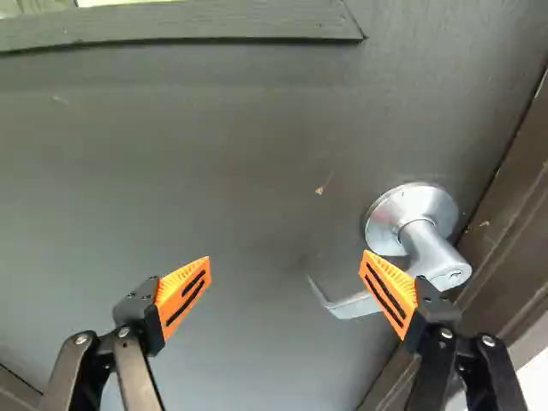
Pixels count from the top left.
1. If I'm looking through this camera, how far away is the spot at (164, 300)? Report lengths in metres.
That's 0.123 m.
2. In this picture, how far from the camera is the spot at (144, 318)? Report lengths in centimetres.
Roughly 10.8 cm from the viewpoint.
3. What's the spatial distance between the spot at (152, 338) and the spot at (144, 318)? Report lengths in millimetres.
15 mm
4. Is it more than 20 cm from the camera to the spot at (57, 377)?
nope
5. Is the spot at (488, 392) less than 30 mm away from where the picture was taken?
nope
